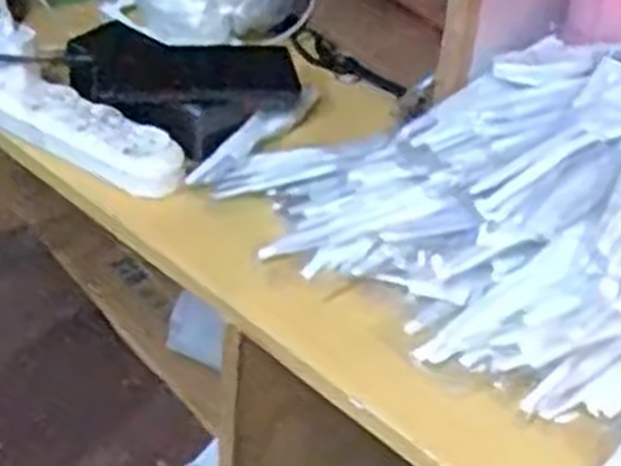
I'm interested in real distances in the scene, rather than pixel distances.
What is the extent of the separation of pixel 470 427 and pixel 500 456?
0.024 metres

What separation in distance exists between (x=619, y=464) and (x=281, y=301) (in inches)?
9.29

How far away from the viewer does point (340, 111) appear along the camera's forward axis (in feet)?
2.856

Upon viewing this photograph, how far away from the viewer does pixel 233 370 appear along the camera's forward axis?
66.5 centimetres

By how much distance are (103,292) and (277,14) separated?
494mm

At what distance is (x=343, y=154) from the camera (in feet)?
2.433

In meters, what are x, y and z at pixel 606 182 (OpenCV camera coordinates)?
(0.190, -0.032, 0.628)

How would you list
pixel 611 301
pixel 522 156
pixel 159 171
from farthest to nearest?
pixel 159 171
pixel 522 156
pixel 611 301

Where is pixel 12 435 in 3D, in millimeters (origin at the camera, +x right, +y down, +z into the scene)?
(-393, 266, 1280)

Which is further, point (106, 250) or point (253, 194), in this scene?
point (106, 250)

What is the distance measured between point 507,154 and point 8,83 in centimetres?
40.2

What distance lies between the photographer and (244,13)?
0.858 metres

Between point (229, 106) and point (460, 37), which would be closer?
point (460, 37)

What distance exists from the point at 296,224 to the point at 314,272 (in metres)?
0.040

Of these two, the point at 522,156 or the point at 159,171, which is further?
the point at 159,171

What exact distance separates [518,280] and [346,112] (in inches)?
12.10

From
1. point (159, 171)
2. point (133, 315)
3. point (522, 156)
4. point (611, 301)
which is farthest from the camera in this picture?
point (133, 315)

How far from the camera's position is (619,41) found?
2.309ft

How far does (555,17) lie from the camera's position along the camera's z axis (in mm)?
739

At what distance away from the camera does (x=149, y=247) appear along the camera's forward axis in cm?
66.5

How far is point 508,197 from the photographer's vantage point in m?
0.622

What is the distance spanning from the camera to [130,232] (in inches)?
26.55

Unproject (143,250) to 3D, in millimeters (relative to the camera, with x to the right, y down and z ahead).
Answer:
(-115, 12, 665)
